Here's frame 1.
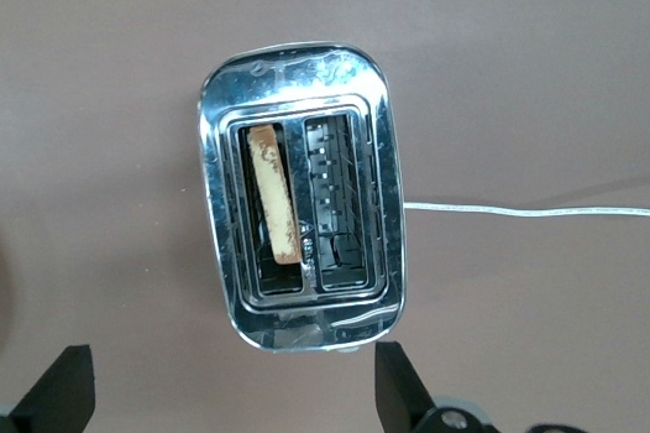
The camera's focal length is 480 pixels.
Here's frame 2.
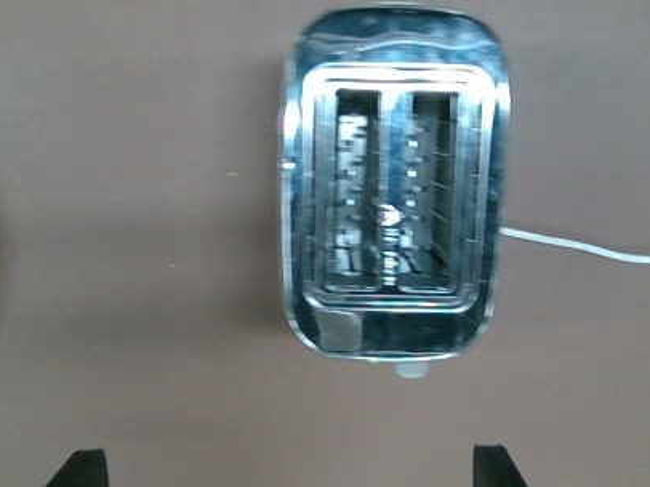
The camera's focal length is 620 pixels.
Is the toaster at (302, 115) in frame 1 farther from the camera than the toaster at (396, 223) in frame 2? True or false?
False
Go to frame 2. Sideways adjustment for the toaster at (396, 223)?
Right by 2.3 inches
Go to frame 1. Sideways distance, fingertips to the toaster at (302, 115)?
Right by 1.6 inches
